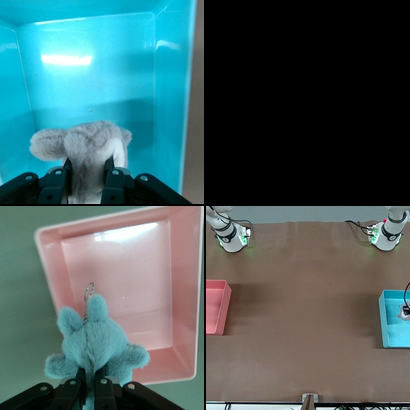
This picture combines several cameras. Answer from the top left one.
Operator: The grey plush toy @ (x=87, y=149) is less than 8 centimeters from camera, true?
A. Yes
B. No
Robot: B.
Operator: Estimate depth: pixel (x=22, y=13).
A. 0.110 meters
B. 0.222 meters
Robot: B.
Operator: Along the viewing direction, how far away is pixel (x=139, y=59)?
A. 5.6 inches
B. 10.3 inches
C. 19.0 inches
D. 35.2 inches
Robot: B.
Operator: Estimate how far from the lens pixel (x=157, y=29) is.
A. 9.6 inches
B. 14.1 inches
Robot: A.
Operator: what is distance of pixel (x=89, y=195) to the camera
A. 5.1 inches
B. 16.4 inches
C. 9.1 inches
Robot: A.
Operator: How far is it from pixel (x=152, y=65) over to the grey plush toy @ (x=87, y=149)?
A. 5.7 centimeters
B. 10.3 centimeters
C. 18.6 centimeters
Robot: C.
